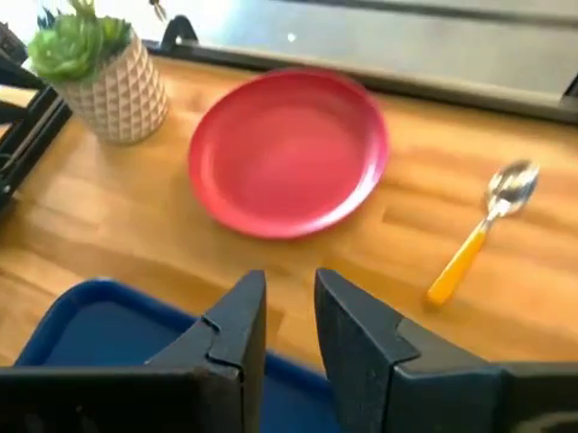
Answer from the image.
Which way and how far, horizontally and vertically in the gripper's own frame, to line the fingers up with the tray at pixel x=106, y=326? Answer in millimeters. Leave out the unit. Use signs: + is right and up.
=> -188, -227
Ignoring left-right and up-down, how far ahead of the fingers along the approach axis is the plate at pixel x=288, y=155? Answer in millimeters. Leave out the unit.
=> 417
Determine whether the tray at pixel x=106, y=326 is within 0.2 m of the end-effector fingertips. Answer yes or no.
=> No
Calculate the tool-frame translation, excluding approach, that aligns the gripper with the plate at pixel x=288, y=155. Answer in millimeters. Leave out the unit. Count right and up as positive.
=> 31, -49
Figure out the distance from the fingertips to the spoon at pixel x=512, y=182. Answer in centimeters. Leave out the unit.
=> 41.9
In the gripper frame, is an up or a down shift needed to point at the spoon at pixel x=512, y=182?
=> down
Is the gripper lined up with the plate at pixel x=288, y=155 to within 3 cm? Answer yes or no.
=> No
